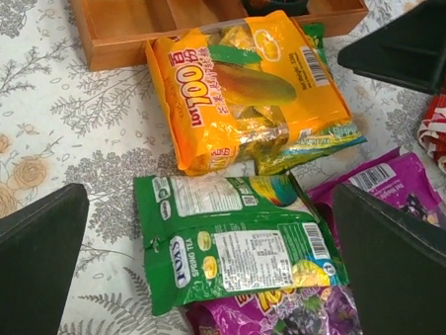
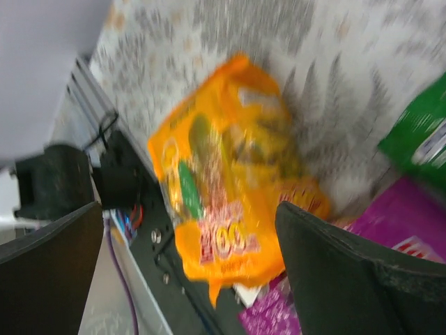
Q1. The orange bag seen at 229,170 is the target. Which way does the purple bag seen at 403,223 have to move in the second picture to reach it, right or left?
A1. left

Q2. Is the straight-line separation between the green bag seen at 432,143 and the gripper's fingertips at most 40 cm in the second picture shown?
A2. Yes.

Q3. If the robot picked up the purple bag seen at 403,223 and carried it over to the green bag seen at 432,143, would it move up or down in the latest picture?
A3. up

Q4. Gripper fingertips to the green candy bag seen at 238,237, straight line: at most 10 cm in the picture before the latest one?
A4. No.

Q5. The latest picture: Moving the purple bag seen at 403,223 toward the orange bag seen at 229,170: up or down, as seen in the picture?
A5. up

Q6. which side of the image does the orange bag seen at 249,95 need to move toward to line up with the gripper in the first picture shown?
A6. left

